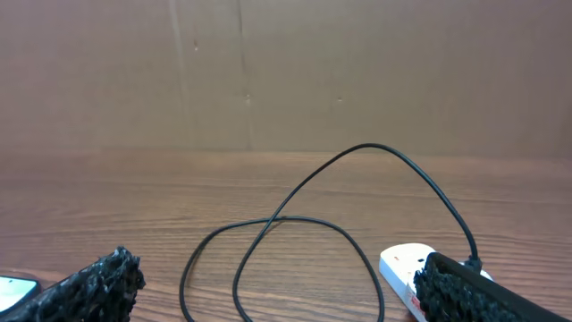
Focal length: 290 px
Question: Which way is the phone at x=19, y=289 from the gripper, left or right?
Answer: left

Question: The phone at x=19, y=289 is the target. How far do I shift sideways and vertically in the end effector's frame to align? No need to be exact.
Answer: left 0.29 meters; down 0.19 meters

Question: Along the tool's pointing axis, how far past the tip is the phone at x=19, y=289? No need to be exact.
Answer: approx. 0.15 meters

